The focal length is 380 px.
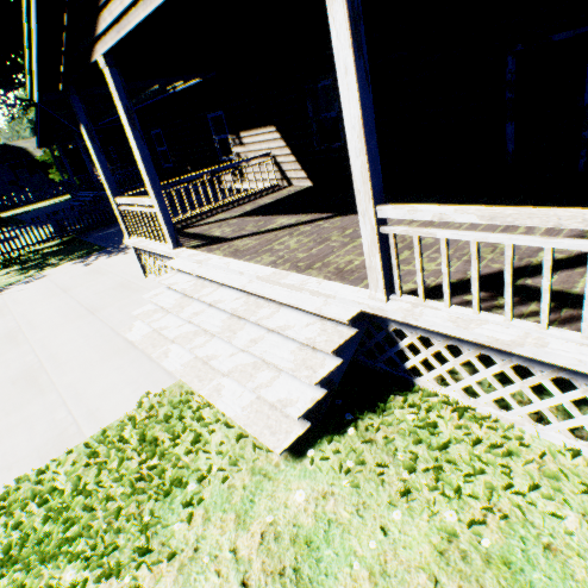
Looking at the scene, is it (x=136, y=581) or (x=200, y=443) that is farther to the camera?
(x=200, y=443)

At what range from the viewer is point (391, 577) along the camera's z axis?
271 cm

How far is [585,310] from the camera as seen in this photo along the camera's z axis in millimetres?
2660

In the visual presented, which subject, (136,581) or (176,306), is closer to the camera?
(136,581)

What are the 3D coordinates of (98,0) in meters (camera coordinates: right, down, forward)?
(-2.85, -4.28, 5.44)

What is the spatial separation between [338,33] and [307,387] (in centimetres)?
329

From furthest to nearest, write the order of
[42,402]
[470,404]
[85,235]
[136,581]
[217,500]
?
[85,235] > [42,402] > [470,404] > [217,500] > [136,581]

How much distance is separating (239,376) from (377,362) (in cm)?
166

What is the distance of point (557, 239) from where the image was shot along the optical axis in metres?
2.60

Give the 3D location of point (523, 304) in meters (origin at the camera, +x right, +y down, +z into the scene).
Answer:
(2.14, 0.09, 3.52)

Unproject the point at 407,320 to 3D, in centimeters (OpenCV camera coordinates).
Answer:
(110, 26, 369)

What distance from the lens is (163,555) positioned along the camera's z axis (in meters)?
3.22

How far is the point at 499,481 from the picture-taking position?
313 centimetres

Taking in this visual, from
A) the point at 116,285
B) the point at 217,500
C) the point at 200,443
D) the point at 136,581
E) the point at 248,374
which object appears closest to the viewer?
the point at 136,581

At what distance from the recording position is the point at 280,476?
364 centimetres

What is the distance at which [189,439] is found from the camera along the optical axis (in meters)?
4.33

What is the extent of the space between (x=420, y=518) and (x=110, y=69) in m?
7.49

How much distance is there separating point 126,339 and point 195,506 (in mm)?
4097

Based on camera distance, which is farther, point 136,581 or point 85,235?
point 85,235

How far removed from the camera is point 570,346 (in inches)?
110

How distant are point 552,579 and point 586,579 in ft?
0.63

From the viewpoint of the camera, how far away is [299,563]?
2.93 metres

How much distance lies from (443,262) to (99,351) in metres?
5.93
